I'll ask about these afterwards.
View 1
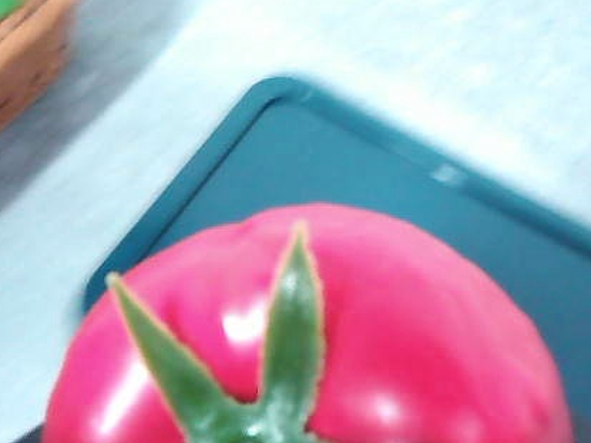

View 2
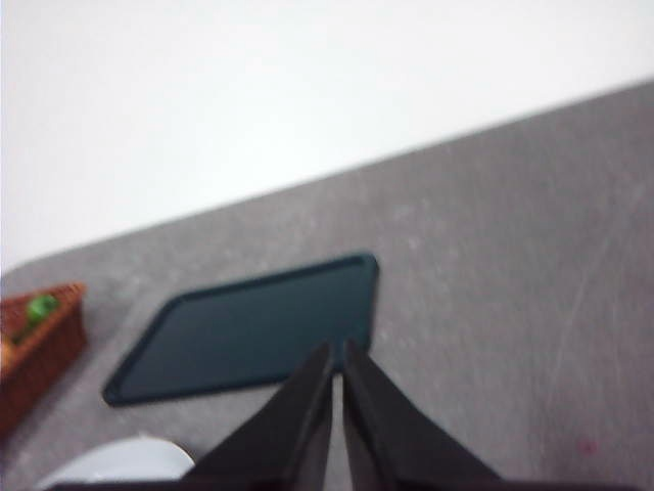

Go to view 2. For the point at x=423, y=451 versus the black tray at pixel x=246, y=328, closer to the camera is the point at x=423, y=451.
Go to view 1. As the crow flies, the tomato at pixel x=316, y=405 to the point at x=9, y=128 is twelve inches.
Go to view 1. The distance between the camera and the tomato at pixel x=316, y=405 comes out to three inches.
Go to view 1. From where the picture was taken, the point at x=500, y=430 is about three inches away.
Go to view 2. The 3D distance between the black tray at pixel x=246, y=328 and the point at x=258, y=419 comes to fifteen inches.
